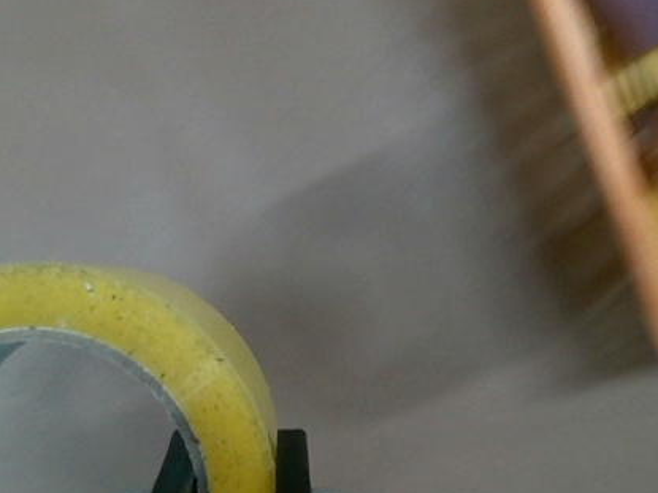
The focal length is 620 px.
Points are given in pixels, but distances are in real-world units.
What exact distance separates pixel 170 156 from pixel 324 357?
123 mm

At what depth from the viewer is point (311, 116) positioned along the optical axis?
0.288 metres

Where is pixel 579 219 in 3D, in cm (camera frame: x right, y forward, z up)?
(11.1, 28.1, 1.2)

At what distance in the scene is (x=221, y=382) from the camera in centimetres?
13.1

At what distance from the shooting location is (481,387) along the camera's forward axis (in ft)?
0.951

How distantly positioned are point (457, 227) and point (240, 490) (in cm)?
18.4

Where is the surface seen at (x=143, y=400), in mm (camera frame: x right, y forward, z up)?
(-93, 302, -77)

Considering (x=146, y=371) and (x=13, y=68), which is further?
(x=13, y=68)

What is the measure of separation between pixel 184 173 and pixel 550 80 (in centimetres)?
17.3

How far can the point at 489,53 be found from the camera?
0.912ft

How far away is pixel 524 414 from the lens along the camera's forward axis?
0.289 m

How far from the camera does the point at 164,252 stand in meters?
0.297

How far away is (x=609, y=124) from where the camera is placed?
0.211 metres

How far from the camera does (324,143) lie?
0.288m

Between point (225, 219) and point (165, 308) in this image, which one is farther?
point (225, 219)

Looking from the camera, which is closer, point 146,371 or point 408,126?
point 146,371

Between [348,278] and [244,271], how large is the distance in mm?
50

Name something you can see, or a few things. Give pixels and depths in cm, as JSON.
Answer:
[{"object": "tape", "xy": [8, 409], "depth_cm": 30.9}]
